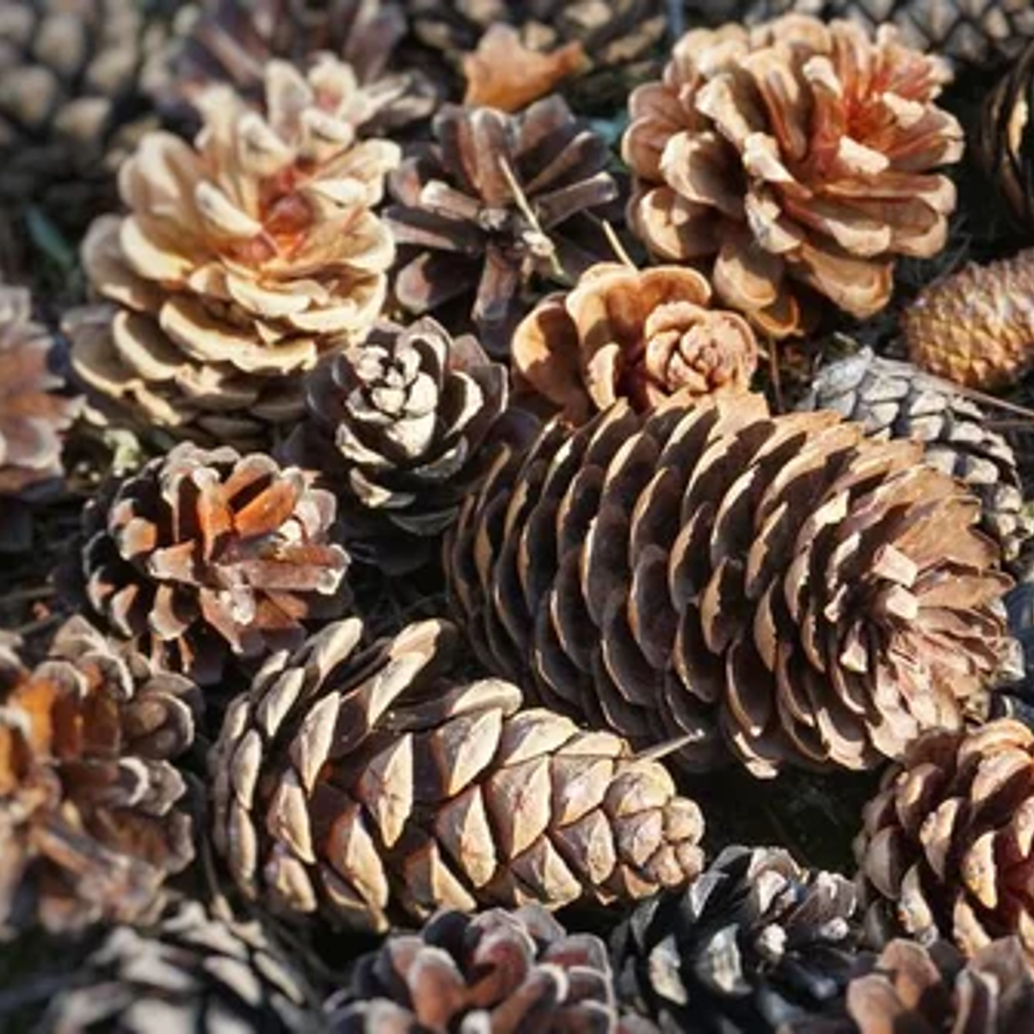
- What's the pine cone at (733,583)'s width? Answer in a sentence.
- My estimate is 6.2 cm.
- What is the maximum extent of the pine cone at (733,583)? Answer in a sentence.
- I make the pine cone at (733,583) about 9.1 cm.
